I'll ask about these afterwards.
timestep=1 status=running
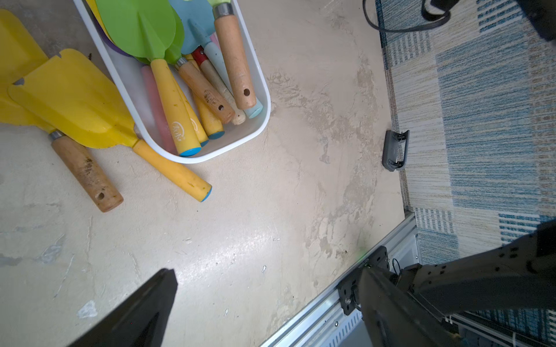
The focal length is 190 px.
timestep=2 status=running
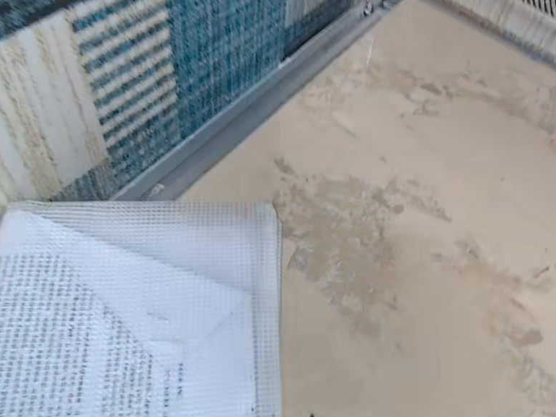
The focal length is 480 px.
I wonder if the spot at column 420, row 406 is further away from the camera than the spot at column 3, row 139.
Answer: no
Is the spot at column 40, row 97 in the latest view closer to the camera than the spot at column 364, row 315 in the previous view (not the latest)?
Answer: no
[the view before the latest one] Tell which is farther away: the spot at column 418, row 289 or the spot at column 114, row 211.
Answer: the spot at column 418, row 289
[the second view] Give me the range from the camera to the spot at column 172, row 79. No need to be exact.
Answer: 384 millimeters
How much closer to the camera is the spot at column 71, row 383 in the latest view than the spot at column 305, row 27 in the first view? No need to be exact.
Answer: 148 millimeters
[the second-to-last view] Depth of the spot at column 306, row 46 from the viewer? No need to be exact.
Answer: 405 millimeters
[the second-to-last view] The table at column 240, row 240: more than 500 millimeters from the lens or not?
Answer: no
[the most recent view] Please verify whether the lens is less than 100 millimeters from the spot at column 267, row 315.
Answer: no
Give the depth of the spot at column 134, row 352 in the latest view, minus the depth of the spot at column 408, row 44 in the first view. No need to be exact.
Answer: -299 millimeters
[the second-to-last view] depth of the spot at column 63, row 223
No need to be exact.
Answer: 201 millimeters
